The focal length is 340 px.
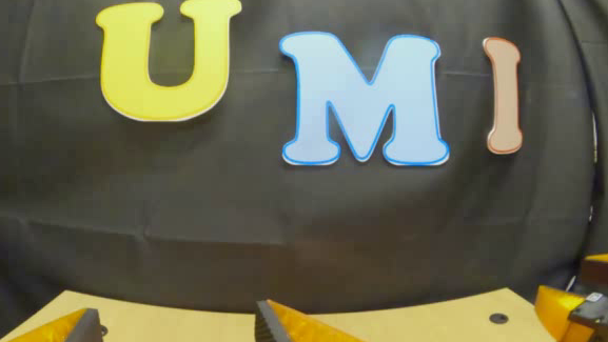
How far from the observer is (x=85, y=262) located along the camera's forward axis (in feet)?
2.105

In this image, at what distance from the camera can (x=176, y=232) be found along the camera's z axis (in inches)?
26.35

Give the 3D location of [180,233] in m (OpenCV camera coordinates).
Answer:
(-0.255, 0.154, 0.670)

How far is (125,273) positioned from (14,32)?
2.672ft

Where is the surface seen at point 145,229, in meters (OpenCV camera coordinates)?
(-0.334, 0.151, 0.661)

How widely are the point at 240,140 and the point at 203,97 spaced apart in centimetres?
13.4

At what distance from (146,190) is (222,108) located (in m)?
0.261

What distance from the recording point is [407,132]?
0.706 meters

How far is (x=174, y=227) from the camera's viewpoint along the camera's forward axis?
0.669m

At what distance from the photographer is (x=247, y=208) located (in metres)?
0.690

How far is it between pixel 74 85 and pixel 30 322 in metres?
0.638

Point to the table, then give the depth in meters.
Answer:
(177, 323), 0.601 meters

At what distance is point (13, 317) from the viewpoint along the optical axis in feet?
2.019

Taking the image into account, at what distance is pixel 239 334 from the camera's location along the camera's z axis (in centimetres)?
60.0

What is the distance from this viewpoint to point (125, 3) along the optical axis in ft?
2.115
